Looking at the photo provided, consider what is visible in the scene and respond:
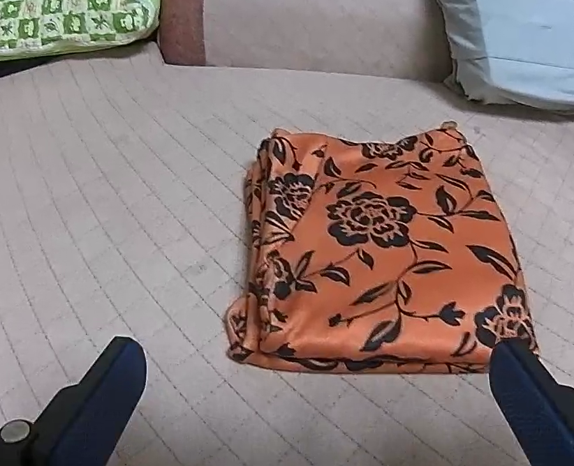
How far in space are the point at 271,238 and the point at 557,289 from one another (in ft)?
1.017

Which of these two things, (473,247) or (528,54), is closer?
(473,247)

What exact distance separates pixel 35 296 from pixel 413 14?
2.223ft

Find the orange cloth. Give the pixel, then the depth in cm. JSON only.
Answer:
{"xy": [380, 250], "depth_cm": 36.2}

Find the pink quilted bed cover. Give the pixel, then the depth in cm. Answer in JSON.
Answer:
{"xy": [37, 214], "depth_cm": 41.7}

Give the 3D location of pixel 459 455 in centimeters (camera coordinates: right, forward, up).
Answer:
(13.0, 28.2, -17.5)

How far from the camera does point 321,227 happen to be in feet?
1.261

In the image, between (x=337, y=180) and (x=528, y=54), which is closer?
(x=337, y=180)

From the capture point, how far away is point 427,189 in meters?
0.413

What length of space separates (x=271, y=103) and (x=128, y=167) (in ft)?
0.775

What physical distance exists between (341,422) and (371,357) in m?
0.056

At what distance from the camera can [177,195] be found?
0.455 meters

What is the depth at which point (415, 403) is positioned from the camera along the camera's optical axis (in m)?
0.315

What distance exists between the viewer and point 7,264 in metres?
0.367

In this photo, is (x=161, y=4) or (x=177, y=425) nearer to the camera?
(x=177, y=425)

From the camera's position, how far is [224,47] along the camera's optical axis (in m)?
0.686

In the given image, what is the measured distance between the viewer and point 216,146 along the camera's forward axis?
20.59 inches

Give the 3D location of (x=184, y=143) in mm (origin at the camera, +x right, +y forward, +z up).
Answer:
(-129, 522, 111)

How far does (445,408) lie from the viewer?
0.312 m
